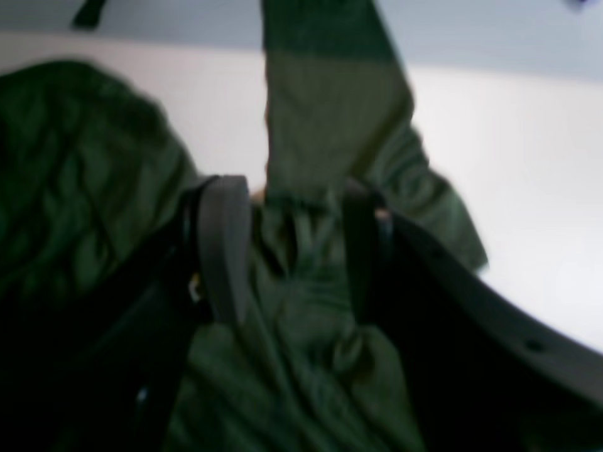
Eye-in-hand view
Distance of the surface at x=313, y=142 from the lens (inches)? Number only. 12.1
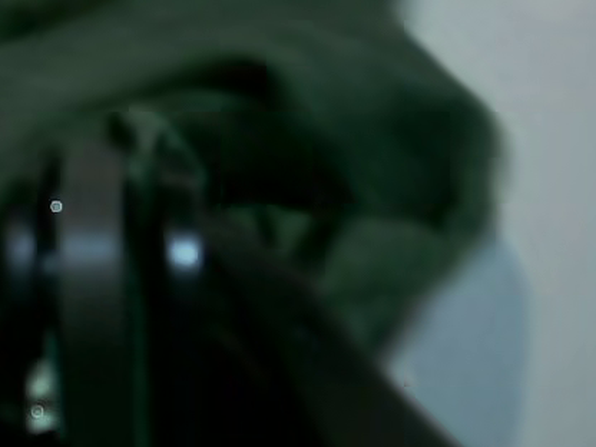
Distance of the surface at x=430, y=53 from the lens (inches)? Number only. 7.1
